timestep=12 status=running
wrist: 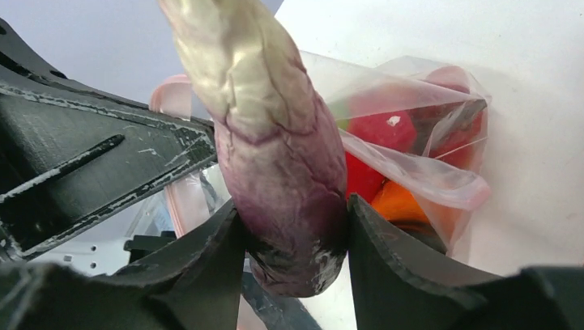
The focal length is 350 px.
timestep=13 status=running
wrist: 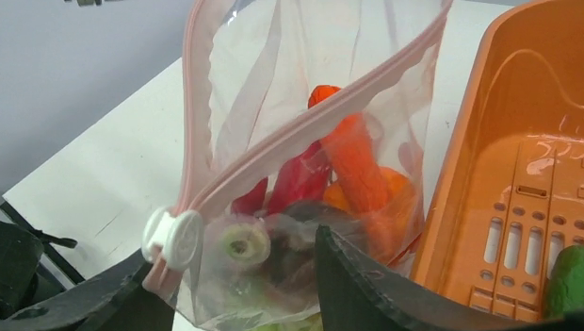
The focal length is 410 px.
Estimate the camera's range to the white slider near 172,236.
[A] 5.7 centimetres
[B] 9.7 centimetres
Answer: [B]
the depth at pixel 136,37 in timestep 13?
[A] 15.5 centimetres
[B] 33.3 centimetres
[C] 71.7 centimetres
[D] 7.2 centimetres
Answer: [C]
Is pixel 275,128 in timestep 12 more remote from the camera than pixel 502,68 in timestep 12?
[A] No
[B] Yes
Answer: [A]
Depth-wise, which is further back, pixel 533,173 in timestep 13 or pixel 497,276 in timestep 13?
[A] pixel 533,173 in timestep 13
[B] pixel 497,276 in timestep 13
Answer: [A]
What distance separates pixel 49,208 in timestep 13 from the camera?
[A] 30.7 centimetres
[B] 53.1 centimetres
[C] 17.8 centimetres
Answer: [B]
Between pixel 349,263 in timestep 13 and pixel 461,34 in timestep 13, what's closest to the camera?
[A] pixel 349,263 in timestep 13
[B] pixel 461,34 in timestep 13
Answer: [A]
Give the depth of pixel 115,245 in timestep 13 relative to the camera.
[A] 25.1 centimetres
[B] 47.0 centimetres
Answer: [B]
